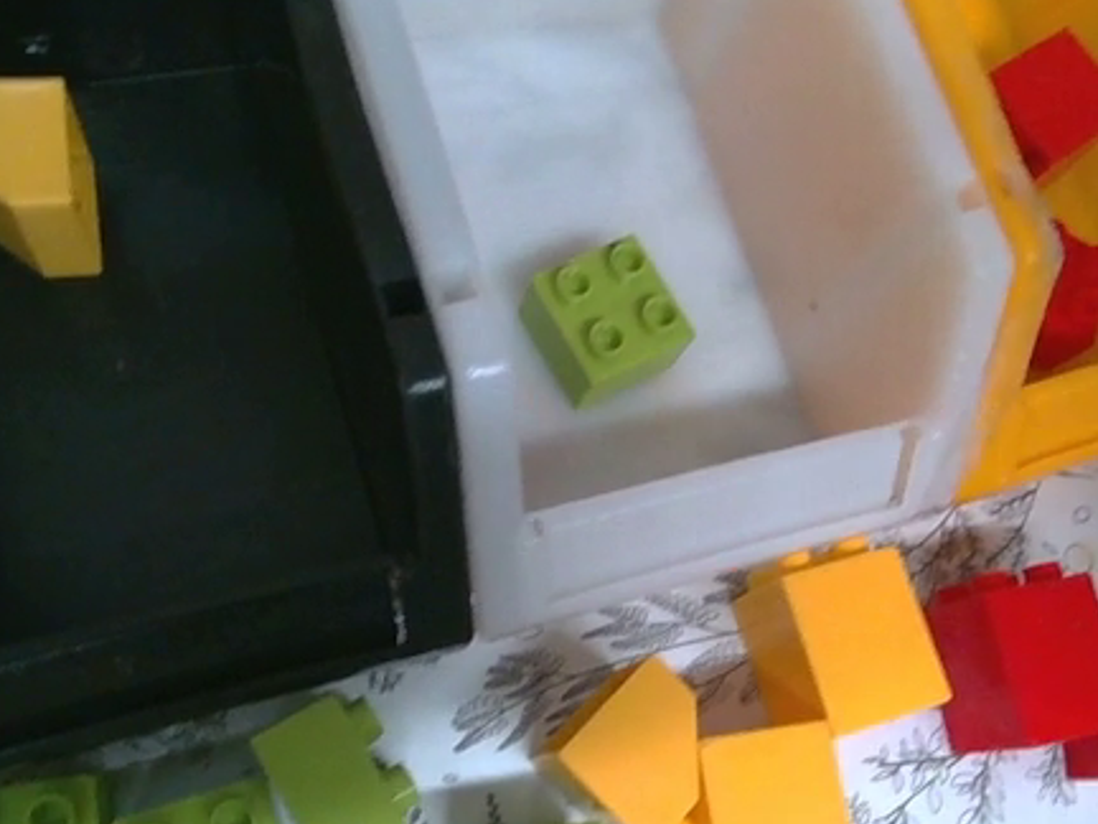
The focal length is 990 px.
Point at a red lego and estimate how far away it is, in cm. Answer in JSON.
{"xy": [1061, 100], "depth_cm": 27.5}
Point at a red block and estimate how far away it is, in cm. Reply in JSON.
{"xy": [1028, 652], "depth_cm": 23.5}
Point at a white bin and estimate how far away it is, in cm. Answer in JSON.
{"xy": [718, 100], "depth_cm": 27.5}
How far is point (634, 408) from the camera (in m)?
0.262
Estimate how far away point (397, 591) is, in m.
0.196
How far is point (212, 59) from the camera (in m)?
0.256
